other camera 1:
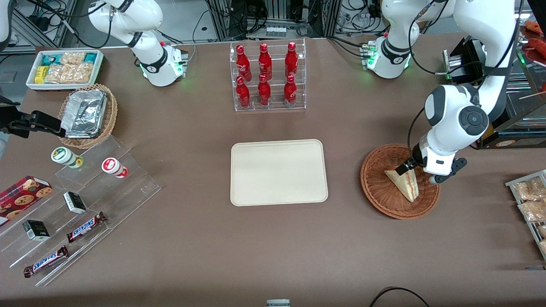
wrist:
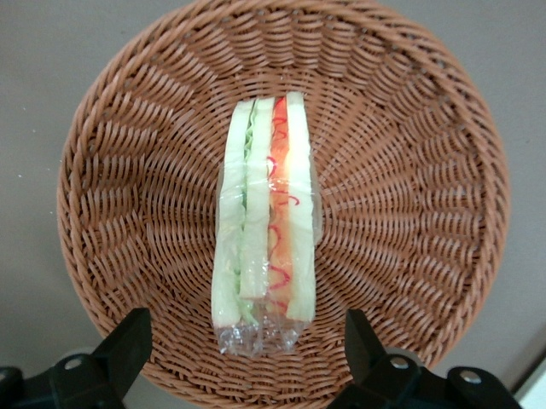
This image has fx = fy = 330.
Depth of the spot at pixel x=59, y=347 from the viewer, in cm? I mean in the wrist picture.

About 29.3 cm.

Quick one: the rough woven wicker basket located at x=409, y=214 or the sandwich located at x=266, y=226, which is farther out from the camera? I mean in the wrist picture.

The rough woven wicker basket.

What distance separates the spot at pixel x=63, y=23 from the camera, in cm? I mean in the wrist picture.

About 24.1 cm.

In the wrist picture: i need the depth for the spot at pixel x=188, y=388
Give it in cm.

About 23.7 cm.

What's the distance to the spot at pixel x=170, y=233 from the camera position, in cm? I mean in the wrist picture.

About 25.9 cm.

